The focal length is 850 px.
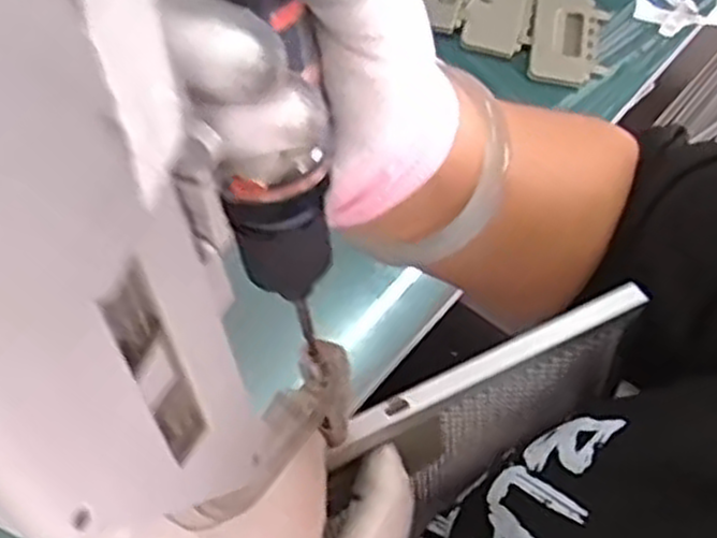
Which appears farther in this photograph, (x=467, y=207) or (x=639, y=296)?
(x=639, y=296)

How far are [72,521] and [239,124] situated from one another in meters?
0.091

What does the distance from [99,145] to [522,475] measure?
10.07 inches

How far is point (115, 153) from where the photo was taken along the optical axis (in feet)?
0.421

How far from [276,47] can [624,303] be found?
21.8 cm

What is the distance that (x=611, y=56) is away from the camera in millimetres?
873

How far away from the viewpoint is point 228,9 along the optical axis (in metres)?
0.177

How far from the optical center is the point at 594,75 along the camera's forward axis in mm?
630

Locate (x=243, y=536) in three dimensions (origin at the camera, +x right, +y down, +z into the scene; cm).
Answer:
(-3.8, 8.7, 27.5)

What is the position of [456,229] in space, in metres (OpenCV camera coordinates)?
(0.036, -0.015, 0.312)

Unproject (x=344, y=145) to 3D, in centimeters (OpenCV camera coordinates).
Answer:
(-0.4, -3.4, 23.7)

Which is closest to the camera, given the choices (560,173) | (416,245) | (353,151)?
(353,151)

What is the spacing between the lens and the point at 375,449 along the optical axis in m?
0.328

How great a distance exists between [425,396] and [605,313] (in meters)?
0.083

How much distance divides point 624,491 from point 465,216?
0.112m

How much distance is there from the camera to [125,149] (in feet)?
0.426

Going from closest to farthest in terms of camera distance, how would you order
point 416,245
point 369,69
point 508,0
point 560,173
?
point 369,69, point 416,245, point 560,173, point 508,0

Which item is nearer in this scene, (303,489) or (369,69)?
(369,69)

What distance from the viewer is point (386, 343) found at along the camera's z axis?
1.792 ft

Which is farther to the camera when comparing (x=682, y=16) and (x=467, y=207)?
(x=682, y=16)

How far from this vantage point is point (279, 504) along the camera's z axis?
28.3 centimetres

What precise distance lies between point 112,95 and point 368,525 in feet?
0.750

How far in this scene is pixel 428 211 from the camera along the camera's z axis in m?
0.308
